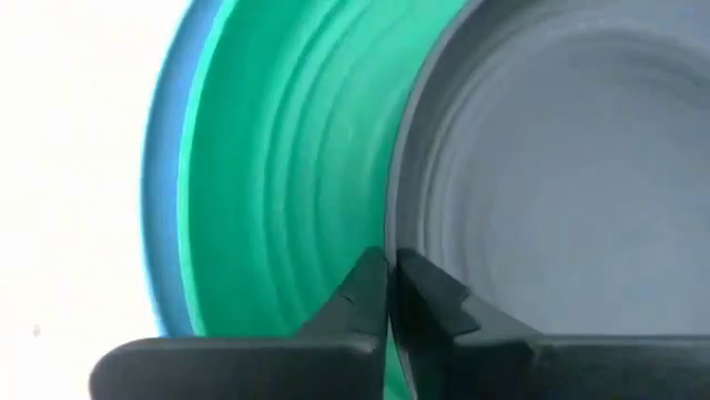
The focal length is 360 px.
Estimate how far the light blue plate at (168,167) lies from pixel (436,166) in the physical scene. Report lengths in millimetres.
around 94mm

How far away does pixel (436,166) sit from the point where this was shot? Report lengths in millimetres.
around 126mm

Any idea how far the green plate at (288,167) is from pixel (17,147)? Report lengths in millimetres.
around 92mm

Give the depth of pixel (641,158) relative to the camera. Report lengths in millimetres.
around 138mm

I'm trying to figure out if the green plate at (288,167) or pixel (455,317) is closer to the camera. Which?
pixel (455,317)

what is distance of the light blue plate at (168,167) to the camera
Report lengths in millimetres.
around 125mm

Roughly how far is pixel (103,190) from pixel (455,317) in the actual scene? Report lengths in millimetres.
around 125mm

